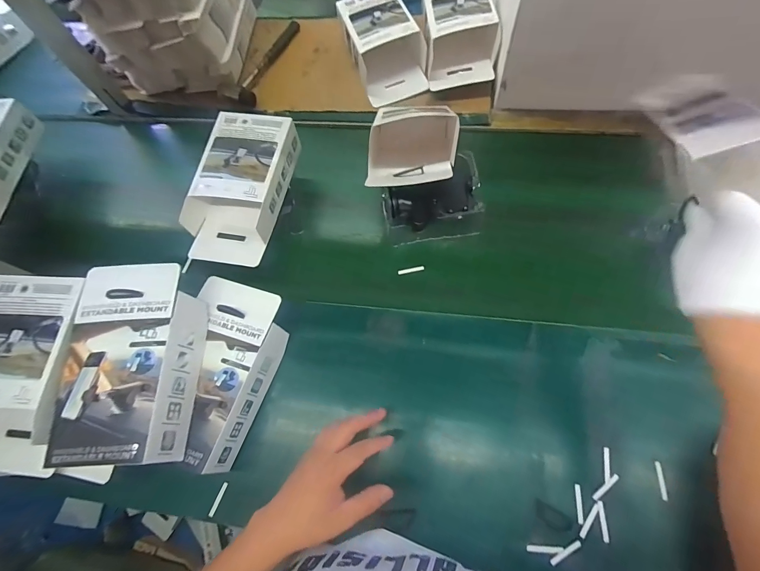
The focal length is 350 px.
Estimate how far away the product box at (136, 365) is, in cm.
47.3
